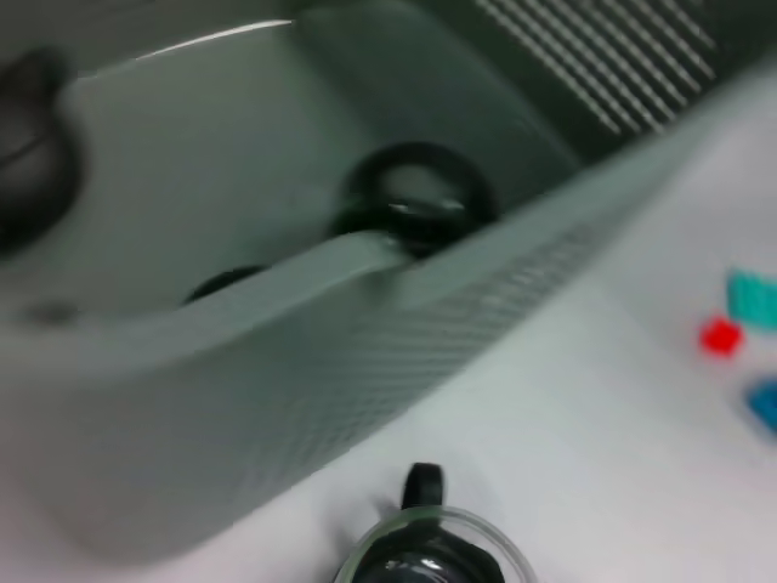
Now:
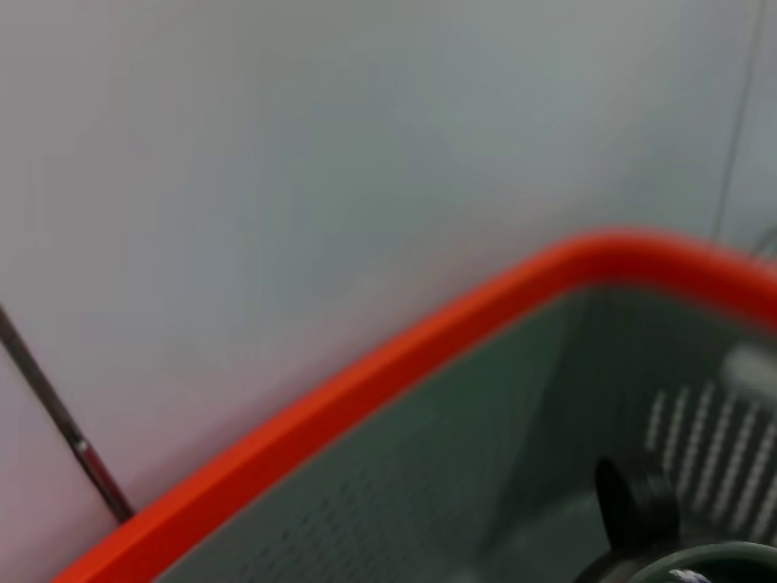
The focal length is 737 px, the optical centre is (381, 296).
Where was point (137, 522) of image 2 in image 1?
out of view
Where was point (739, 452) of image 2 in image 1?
out of view
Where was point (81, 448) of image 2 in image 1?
out of view
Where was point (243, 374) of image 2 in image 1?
out of view
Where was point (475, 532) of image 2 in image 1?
out of view
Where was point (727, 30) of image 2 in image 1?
out of view
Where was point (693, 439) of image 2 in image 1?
out of view
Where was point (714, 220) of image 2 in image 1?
out of view
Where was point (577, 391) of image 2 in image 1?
out of view
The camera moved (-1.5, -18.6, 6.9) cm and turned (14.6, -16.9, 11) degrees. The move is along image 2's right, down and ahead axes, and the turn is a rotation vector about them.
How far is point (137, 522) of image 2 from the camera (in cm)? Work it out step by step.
In image 1: out of view, so can't triangulate
Depth ≈ 24.1 cm
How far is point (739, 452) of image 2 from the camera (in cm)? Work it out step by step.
In image 1: out of view, so can't triangulate
Depth ≈ 35.1 cm
